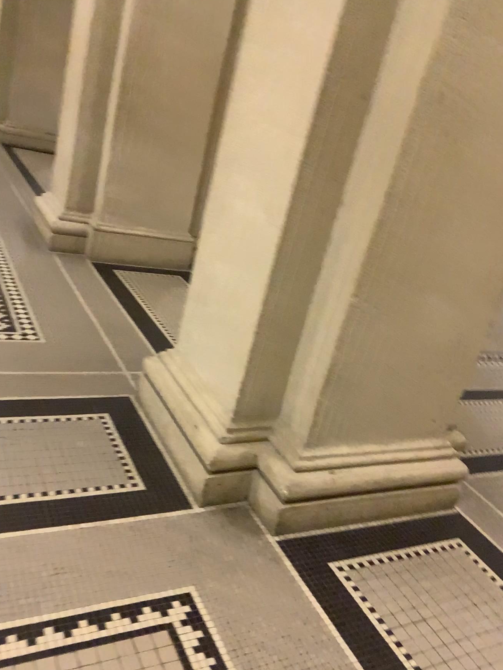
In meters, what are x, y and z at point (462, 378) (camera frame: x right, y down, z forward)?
(0.76, 0.16, 2.18)

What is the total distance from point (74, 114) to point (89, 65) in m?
0.32

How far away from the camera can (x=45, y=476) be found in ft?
6.37

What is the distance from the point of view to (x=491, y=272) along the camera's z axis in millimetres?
2034

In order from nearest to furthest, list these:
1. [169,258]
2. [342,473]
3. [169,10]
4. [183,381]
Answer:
[342,473]
[183,381]
[169,10]
[169,258]

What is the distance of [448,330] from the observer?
2052 mm

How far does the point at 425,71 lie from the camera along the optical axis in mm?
1587

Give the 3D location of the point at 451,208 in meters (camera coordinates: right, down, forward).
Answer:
(0.60, -0.38, 1.83)

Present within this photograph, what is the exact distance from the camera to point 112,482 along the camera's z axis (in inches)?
78.2

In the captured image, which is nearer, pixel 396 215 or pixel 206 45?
pixel 396 215

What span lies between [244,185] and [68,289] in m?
1.85

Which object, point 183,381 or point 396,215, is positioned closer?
point 396,215

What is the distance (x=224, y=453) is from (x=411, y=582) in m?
0.70

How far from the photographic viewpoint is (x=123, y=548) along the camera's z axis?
5.68 feet

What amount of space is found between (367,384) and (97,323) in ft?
5.40

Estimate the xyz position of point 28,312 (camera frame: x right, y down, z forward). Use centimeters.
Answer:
(-111, -11, 307)

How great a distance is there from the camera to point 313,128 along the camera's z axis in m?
1.70

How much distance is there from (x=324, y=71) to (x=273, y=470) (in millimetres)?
1191

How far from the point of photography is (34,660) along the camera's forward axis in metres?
1.35

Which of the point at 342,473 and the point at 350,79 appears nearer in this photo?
the point at 350,79

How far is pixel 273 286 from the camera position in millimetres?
1863

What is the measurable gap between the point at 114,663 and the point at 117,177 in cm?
320

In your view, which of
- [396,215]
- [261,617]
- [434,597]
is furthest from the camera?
[434,597]
